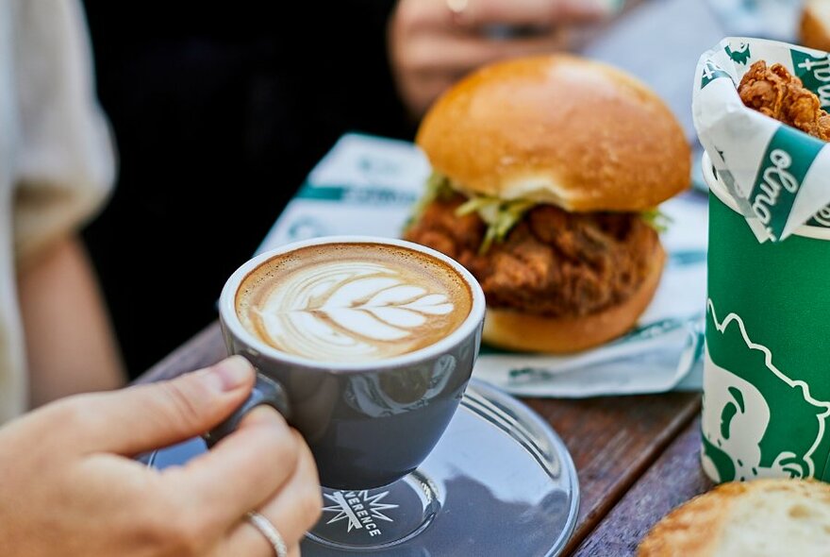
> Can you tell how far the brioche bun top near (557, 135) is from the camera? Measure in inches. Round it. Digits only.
21
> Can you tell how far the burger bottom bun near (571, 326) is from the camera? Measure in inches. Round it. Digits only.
22
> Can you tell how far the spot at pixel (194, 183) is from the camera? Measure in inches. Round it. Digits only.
29
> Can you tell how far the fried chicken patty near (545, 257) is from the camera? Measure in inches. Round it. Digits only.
22
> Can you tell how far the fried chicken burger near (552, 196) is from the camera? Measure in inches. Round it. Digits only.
21
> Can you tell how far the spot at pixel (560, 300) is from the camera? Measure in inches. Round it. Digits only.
22
